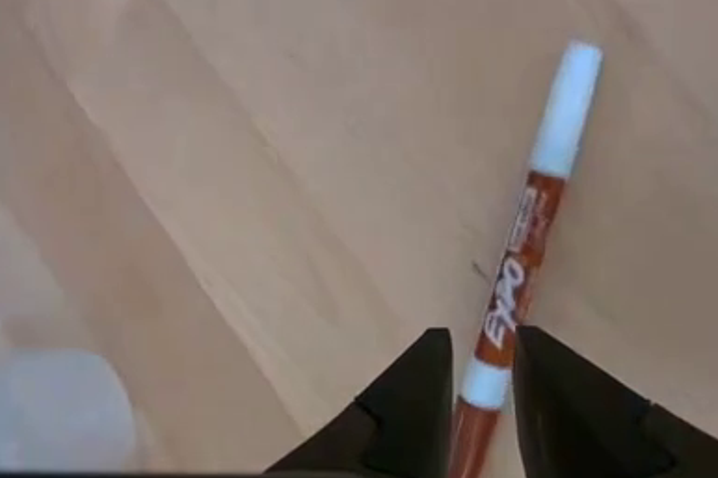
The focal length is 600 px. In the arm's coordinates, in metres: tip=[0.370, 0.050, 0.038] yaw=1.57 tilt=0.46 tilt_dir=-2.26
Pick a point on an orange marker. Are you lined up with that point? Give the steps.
Orange marker: at (518, 289)
Where the gripper would land: (530, 319)
Error right in the picture ≈ -0.003 m
Error up in the picture ≈ 0.008 m
Picture right, in the arm's axes = (cos(yaw), sin(yaw)) = (cos(1.57), sin(1.57)) = (0.001, 1.000)
Picture up, in the arm's axes = (-sin(yaw), cos(yaw)) = (-1.000, 0.001)
Move = error right × picture right + error up × picture up = -0.003 × (0.001, 1.000) + 0.008 × (-1.000, 0.001) = (-0.008, -0.003) m
New position = tip + move = (0.370, 0.050) + (-0.008, -0.003) = (0.362, 0.047) m
Length of the move = √((-0.008)² + (-0.003)²) = 0.009 m
Lined up (within 0.02 m)? 0.009 < 0.02, so yes
